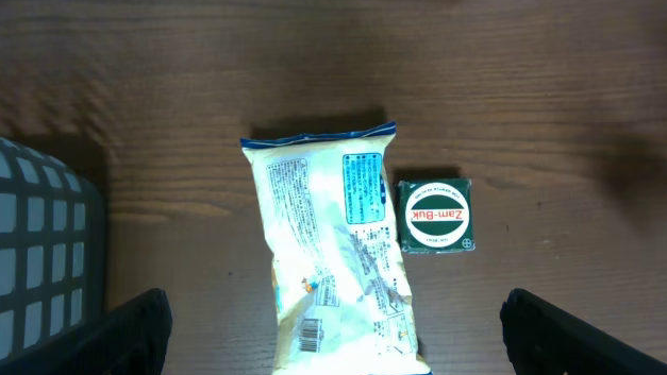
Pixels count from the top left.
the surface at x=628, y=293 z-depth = 31.3 cm.
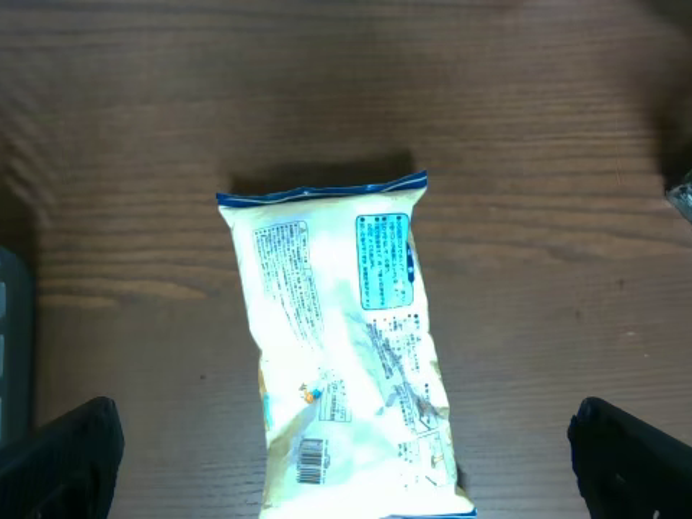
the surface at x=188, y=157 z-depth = 33.2 cm.
